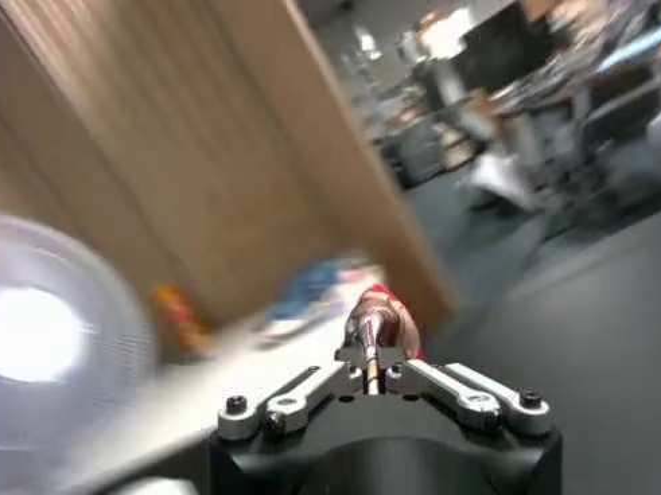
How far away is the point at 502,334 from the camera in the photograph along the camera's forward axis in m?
0.53

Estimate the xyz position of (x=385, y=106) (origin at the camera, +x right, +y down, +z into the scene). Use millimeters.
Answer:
(905, -2294, 7183)

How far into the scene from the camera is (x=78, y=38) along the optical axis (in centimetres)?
127.5

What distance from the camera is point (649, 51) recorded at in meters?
1.55

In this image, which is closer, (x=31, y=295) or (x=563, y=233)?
(x=31, y=295)

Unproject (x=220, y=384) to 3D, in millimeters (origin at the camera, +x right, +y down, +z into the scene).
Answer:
(-229, 284, 930)

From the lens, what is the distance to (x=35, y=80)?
1.47m

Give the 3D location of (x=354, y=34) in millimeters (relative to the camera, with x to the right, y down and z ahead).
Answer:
(384, -3348, 6916)

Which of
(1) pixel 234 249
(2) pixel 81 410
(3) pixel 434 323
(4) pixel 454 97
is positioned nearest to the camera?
(2) pixel 81 410

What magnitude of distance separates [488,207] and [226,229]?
2.79 metres

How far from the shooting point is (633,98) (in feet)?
11.03

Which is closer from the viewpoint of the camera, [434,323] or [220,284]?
[434,323]

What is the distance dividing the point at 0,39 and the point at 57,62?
1.132 feet

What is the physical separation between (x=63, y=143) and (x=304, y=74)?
997 millimetres

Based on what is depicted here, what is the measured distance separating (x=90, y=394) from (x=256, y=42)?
0.94 m

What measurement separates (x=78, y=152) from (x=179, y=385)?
3.002ft

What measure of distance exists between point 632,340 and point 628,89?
3848 millimetres

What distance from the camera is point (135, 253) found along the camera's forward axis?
1.42 metres

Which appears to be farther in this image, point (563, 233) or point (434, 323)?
point (563, 233)

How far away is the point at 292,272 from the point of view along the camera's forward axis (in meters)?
1.48

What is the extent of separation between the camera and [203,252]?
56.26 inches

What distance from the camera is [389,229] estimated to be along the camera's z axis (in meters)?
1.11

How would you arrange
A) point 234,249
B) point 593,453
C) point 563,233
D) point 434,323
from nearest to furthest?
1. point 593,453
2. point 434,323
3. point 234,249
4. point 563,233
